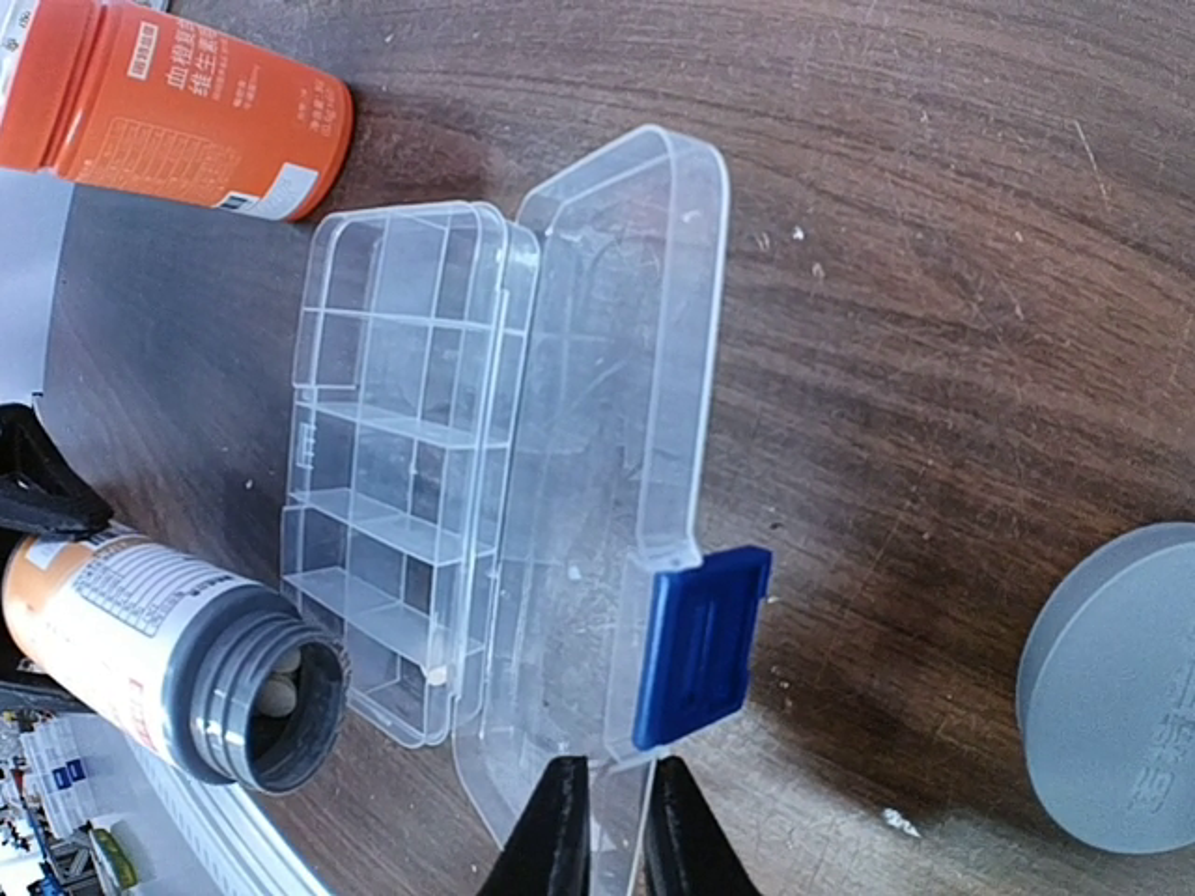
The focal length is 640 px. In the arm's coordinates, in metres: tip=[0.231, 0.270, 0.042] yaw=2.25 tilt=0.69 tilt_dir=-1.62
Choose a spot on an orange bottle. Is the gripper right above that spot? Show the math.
Orange bottle: at (131, 98)
Spot straight below the gripper: (616, 782)
Error right in the picture: about -0.107 m
Error up in the picture: about 0.144 m
Picture right, in the arm's axes = (cos(yaw), sin(yaw)) = (cos(2.25), sin(2.25)) = (-0.628, 0.778)
Picture up, in the arm's axes = (-sin(yaw), cos(yaw)) = (-0.778, -0.628)
Move = error right * picture right + error up * picture up = -0.107 * (-0.628, 0.778) + 0.144 * (-0.778, -0.628) = (-0.045, -0.174) m
Goal = tip + move = (0.231, 0.270) + (-0.045, -0.174) = (0.186, 0.096) m
Distance to move = sqrt((-0.045)^2 + (-0.174)^2) = 0.180 m
Lined up (within 0.02 m)? 0.180 >= 0.02, so no
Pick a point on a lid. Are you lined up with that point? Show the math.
Lid: at (1106, 686)
Spot straight below the gripper: (616, 782)
Error right in the picture: about 0.073 m
Error up in the picture: about 0.019 m
Picture right, in the arm's axes = (cos(yaw), sin(yaw)) = (cos(2.25), sin(2.25)) = (-0.628, 0.778)
Picture up, in the arm's axes = (-sin(yaw), cos(yaw)) = (-0.778, -0.628)
Move = error right * picture right + error up * picture up = 0.073 * (-0.628, 0.778) + 0.019 * (-0.778, -0.628) = (-0.061, 0.045) m
Goal = tip + move = (0.231, 0.270) + (-0.061, 0.045) = (0.170, 0.315) m
Distance to move = sqrt((-0.061)^2 + 0.045^2) = 0.076 m
Lined up (within 0.02 m)? 0.076 >= 0.02, so no
